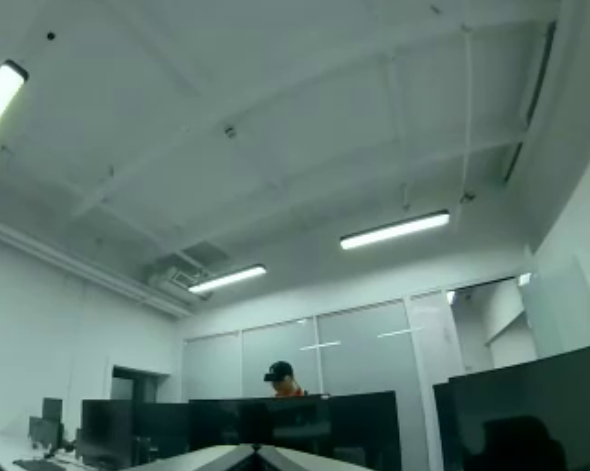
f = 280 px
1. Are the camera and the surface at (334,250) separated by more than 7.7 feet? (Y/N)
Y.
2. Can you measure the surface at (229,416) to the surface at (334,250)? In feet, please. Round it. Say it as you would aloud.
Ten feet.
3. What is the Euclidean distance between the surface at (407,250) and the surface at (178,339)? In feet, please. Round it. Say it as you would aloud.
Twelve feet.
